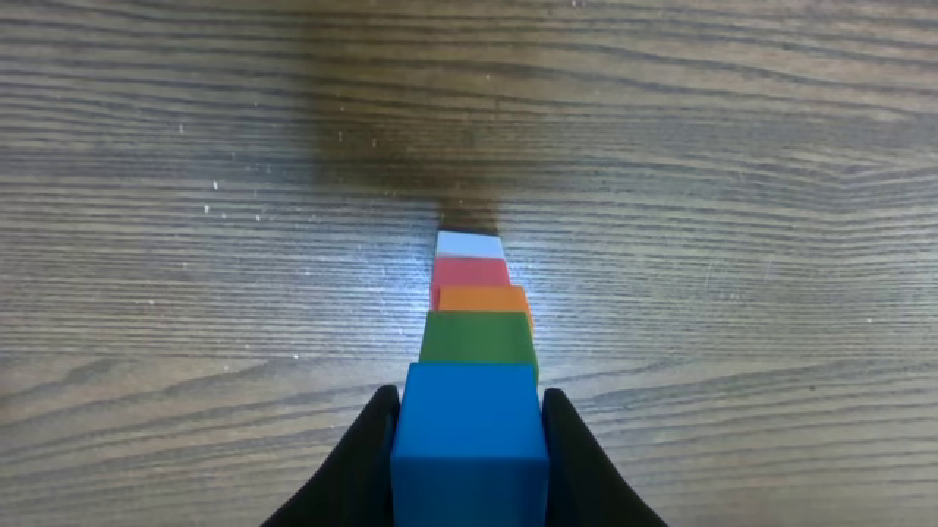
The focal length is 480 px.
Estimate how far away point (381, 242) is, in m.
0.199
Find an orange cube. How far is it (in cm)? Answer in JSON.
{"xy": [493, 299], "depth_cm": 13.4}
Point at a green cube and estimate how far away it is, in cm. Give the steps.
Position in the image: (463, 334)
Edges: (426, 328), (533, 347)
Span in the image = √((533 - 426)² + (347 - 328)²) = 109 px
Physical span ≈ 2.7 cm
Depth = focal length × physical span / span in the image = 480 × 2.7 / 109 = 11.9 cm
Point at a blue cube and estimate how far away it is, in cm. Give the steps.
Position in the image: (471, 466)
Edges: (393, 445), (545, 445)
Span in the image = 545 - 393 = 152 px
Physical span ≈ 2.5 cm
Depth = focal length × physical span / span in the image = 480 × 2.5 / 152 = 7.9 cm
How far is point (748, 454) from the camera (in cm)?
24.2
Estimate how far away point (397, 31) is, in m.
0.172
